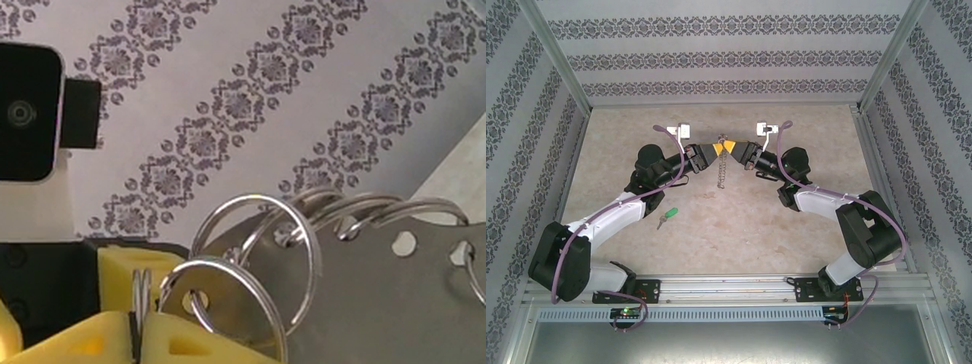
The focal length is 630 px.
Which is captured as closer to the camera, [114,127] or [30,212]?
[30,212]

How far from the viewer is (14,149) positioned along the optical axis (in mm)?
182

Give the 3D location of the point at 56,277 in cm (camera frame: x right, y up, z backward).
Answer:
(-5.3, -2.7, -17.9)

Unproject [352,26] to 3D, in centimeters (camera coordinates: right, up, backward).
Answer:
(12.7, 18.3, -75.2)

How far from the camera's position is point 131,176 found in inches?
27.82

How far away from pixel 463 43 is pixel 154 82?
1.227 feet

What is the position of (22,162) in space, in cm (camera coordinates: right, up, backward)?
(-6.6, 0.6, -18.4)

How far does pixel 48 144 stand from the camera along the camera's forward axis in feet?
0.612

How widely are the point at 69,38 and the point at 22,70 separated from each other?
0.523m

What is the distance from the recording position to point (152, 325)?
87 millimetres

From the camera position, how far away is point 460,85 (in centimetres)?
79.4

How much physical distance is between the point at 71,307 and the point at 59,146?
1.90 inches

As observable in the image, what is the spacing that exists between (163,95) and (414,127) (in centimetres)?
30.2

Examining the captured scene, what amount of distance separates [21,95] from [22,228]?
0.133 feet

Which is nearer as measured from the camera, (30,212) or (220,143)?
(30,212)

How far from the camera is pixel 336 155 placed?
2.511 ft

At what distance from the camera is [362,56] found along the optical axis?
2.492ft

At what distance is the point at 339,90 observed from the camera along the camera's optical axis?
0.758 meters

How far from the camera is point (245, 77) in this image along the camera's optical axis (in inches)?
28.63

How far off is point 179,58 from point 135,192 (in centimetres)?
16.1
